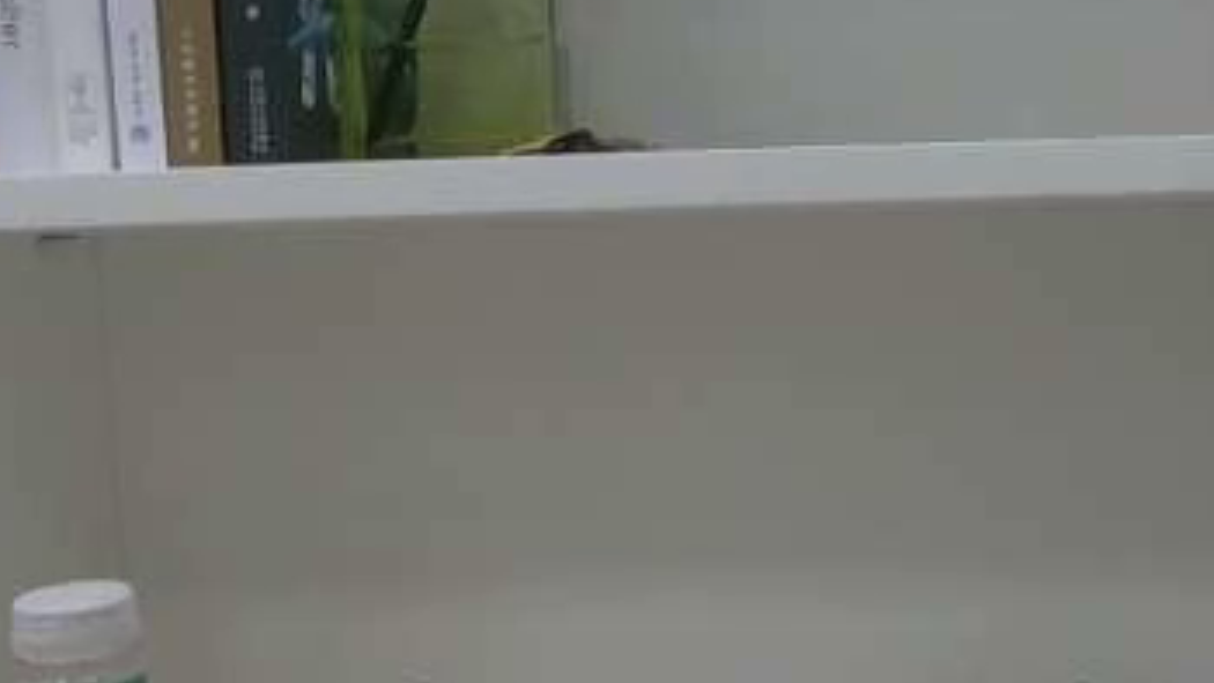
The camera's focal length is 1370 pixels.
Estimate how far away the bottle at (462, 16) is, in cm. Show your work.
Physical size ≈ 8.7 cm
Edge pixels: (339, 22), (557, 13)
Size in pixels = √((557 - 339)² + (22 - 13)²) = 218 px
Depth = focal length · physical size / size in pixels = 1370 · 8.7 / 218 = 54.7 cm
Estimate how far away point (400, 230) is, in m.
0.680
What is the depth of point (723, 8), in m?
0.666
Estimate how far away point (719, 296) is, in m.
0.680
